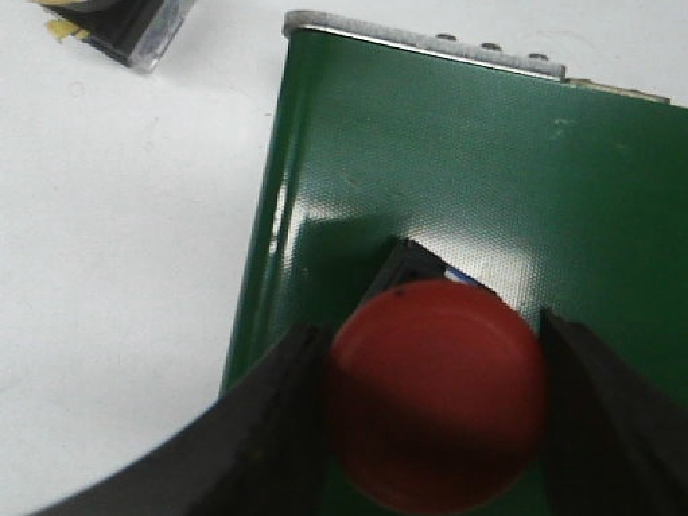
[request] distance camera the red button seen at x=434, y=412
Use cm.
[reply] It's about 11.1 cm away.
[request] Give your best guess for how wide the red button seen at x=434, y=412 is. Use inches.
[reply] Maybe 1.6 in.
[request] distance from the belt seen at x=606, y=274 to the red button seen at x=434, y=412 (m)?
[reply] Around 0.096 m, point to point.
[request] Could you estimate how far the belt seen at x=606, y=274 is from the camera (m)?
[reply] The camera is 0.191 m from the belt seen at x=606, y=274.
